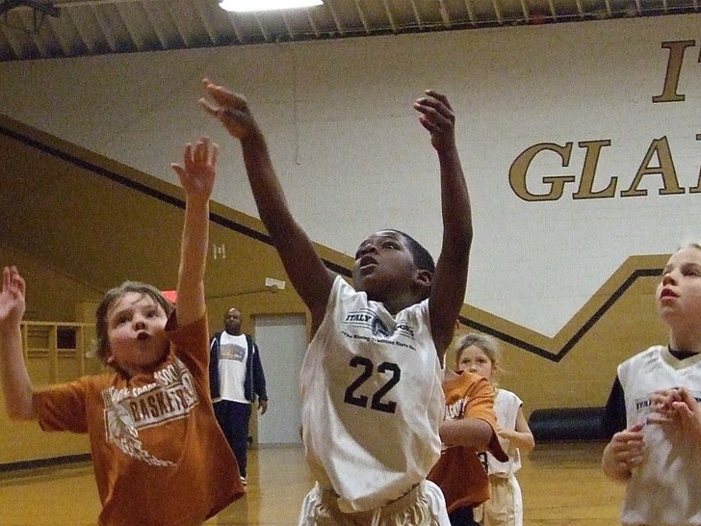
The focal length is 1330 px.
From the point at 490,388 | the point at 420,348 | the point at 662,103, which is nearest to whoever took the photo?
the point at 420,348

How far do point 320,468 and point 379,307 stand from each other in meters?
0.43

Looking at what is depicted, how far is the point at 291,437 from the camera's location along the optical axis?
20.6 metres

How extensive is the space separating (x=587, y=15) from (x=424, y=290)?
16.0 m

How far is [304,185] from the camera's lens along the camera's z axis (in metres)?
19.8

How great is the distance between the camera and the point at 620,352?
61.2 feet

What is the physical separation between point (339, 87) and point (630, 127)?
169 inches

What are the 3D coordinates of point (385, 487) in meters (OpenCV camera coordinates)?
(0.08, 0.54, 3.18)

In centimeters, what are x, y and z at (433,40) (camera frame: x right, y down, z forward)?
(121, -323, 1956)

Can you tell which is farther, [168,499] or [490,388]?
[490,388]

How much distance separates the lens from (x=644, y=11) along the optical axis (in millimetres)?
18672

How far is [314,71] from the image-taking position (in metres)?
19.9

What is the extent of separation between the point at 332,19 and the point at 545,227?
4.39 meters

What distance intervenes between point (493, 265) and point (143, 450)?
15897 millimetres

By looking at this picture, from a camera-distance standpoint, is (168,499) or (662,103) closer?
(168,499)

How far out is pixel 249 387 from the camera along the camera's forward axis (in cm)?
1393

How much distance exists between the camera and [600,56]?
61.9 feet

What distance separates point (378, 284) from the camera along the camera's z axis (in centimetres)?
350

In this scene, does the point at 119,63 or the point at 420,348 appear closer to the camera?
the point at 420,348

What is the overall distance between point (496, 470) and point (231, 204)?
14466 mm

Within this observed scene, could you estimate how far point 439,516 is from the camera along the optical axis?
3264 millimetres

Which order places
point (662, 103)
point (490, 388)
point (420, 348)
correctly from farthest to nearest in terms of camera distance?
point (662, 103), point (490, 388), point (420, 348)

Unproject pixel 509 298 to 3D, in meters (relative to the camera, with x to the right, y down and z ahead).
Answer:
(2.28, 0.50, 19.04)
